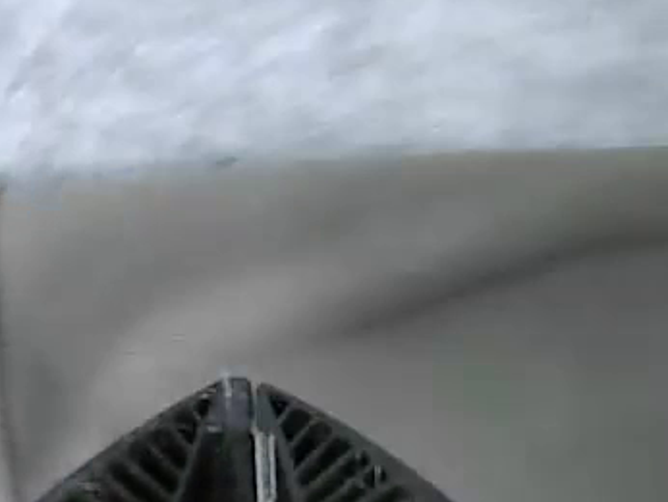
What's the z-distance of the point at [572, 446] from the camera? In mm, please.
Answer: 207
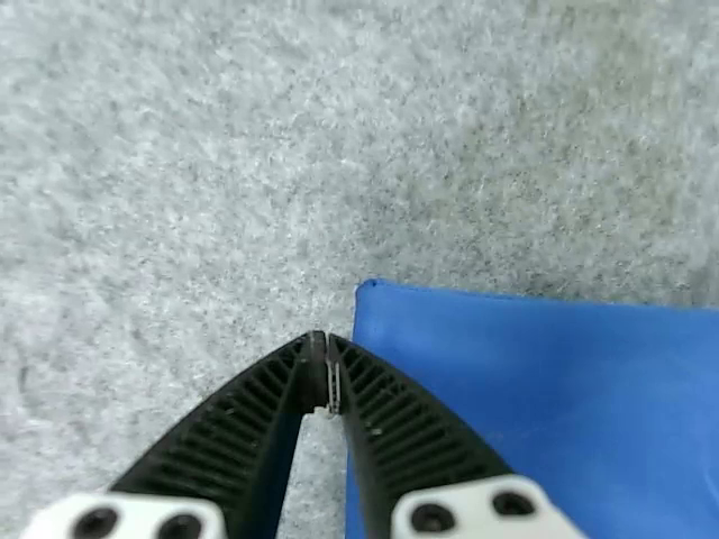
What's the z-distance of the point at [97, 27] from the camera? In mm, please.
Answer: 130
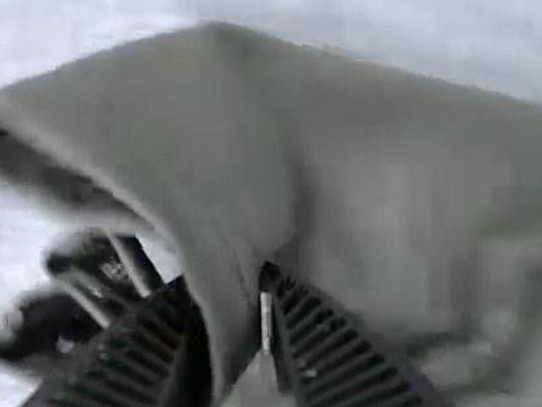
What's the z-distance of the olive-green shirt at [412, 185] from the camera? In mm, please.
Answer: 216
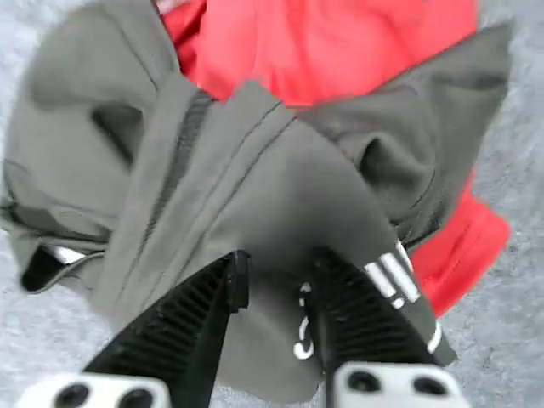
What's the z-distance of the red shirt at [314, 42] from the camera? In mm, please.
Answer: 157
